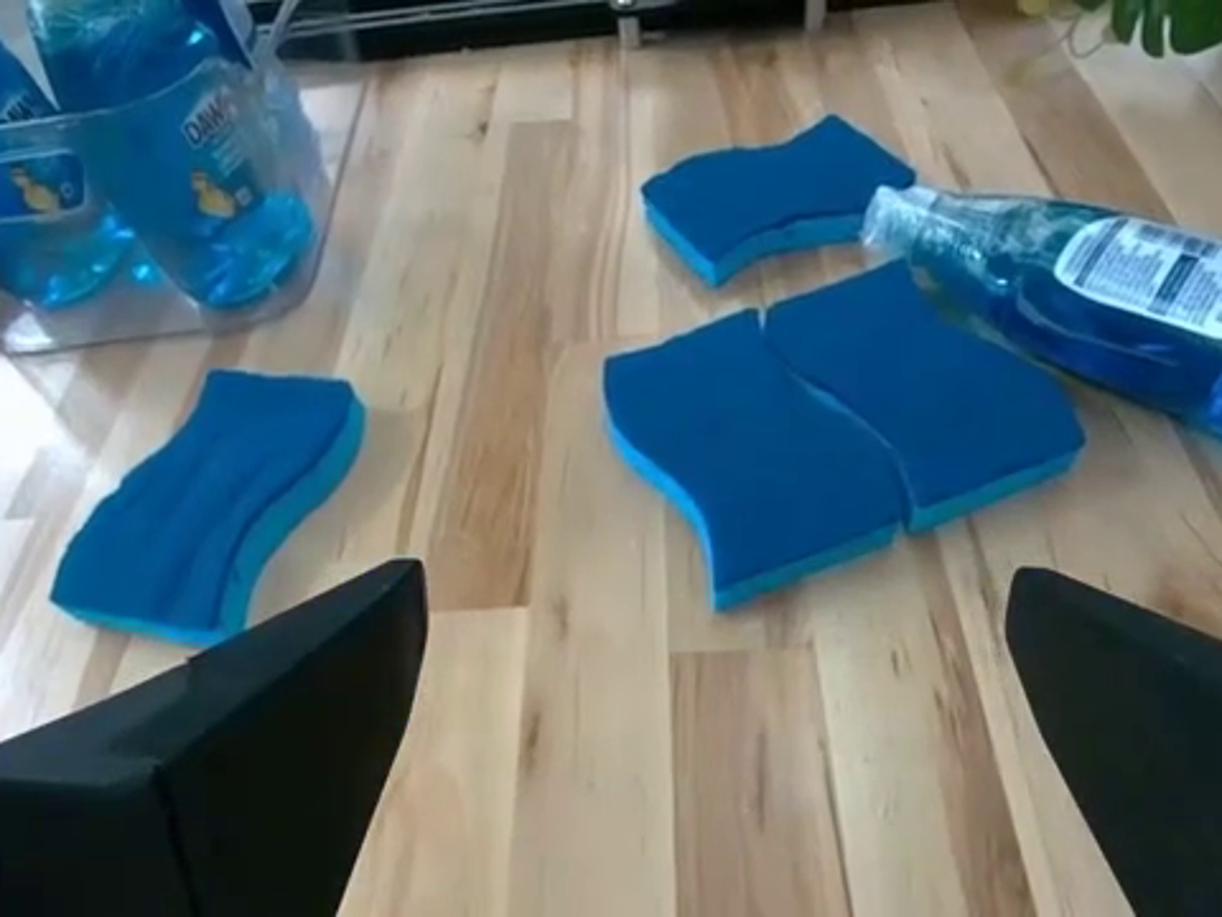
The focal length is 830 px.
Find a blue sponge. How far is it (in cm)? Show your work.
Pixel: (171, 548)
Edges: (128, 627), (295, 377)
Size in the image = √((295 - 128)² + (627 - 377)²) = 301 px
Real size ≈ 10.5 cm
Distance from the camera = focal length × real size / size in the image = 830 × 10.5 / 301 = 29.0 cm
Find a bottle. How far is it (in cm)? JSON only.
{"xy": [1205, 322], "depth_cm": 25.6}
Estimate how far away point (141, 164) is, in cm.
30.5
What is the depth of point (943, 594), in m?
0.25
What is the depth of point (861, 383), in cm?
28.7
